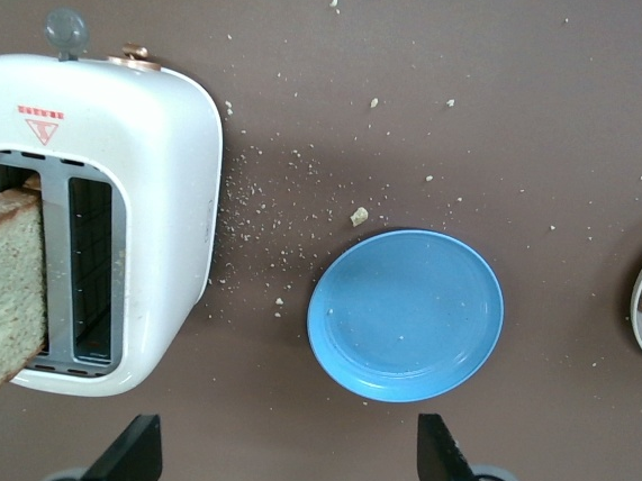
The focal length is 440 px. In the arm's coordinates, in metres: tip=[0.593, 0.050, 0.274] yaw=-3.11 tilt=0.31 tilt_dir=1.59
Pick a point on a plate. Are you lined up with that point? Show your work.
Plate: at (406, 312)
Where the gripper would land: (308, 211)
Gap right in the picture ≈ 0.100 m
Gap up in the picture ≈ -0.110 m
Picture right, in the arm's axes = (cos(yaw), sin(yaw)) = (cos(-3.11), sin(-3.11)) = (-1.000, -0.032)
Picture up, in the arm's axes = (-sin(yaw), cos(yaw)) = (0.032, -1.000)
Move = gap right * picture right + gap up * picture up = 0.100 * (-1.000, -0.032) + (-0.110) * (0.032, -1.000) = (-0.104, 0.107) m
Target = tip + move = (0.593, 0.050) + (-0.104, 0.107) = (0.489, 0.157) m
Length of the move = sqrt((-0.104)^2 + 0.107^2) = 0.149 m
Lined up (within 0.02 m)? 0.149 >= 0.02, so no
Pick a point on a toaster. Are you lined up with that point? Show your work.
Toaster: at (118, 135)
Where the gripper would land: (308, 211)
Gap right in the picture ≈ -0.099 m
Gap up in the picture ≈ 0.093 m
Picture right, in the arm's axes = (cos(yaw), sin(yaw)) = (cos(-3.11), sin(-3.11)) = (-1.000, -0.032)
Picture up, in the arm's axes = (-sin(yaw), cos(yaw)) = (0.032, -1.000)
Move = gap right * picture right + gap up * picture up = -0.099 * (-1.000, -0.032) + 0.093 * (0.032, -1.000) = (0.102, -0.090) m
Target = tip + move = (0.593, 0.050) + (0.102, -0.090) = (0.695, -0.040) m
Length of the move = sqrt(0.102^2 + (-0.090)^2) = 0.136 m
Lined up (within 0.02 m)? 0.136 >= 0.02, so no
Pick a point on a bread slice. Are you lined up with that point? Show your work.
Bread slice: at (1, 320)
Where the gripper would land: (308, 211)
Gap right in the picture ≈ -0.171 m
Gap up in the picture ≈ -0.005 m
Picture right, in the arm's axes = (cos(yaw), sin(yaw)) = (cos(-3.11), sin(-3.11)) = (-1.000, -0.032)
Picture up, in the arm's axes = (-sin(yaw), cos(yaw)) = (0.032, -1.000)
Move = gap right * picture right + gap up * picture up = -0.171 * (-1.000, -0.032) + (-0.005) * (0.032, -1.000) = (0.171, 0.010) m
Target = tip + move = (0.593, 0.050) + (0.171, 0.010) = (0.764, 0.060) m
Length of the move = sqrt(0.171^2 + 0.010^2) = 0.171 m
Lined up (within 0.02 m)? 0.171 >= 0.02, so no
